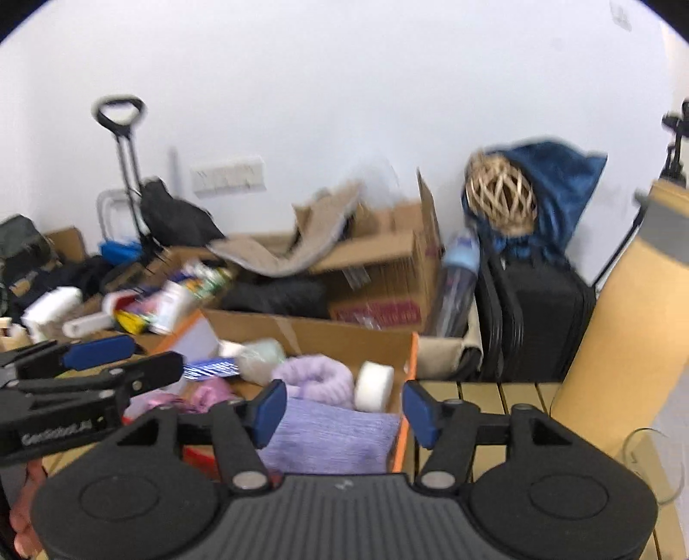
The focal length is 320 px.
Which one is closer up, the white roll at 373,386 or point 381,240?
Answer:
white roll at 373,386
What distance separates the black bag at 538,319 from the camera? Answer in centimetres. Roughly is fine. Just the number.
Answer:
54
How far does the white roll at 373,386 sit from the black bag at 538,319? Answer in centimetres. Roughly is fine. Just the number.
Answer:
40
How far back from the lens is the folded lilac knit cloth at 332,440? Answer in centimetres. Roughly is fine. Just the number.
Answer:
30
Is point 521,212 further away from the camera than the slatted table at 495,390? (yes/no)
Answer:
Yes.
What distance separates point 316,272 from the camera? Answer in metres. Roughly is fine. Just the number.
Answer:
0.49
